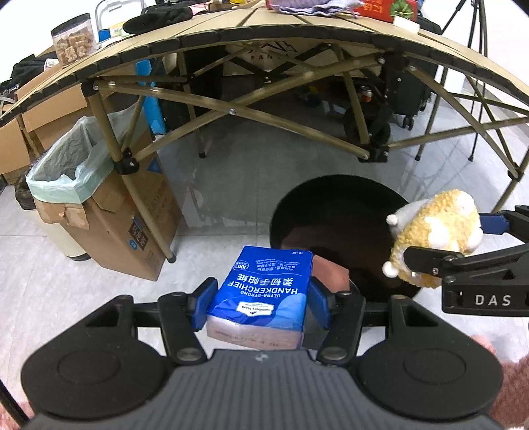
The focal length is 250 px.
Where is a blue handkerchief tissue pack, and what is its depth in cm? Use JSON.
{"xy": [264, 287], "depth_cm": 13.5}
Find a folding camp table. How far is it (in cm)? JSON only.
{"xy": [297, 36], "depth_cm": 15.5}
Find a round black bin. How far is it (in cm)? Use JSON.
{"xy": [344, 192], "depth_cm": 38.4}
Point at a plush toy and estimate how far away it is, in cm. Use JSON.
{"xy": [433, 235], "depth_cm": 15.9}
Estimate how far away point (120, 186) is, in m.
0.40
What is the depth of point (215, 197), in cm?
73.9
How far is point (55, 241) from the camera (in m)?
0.54
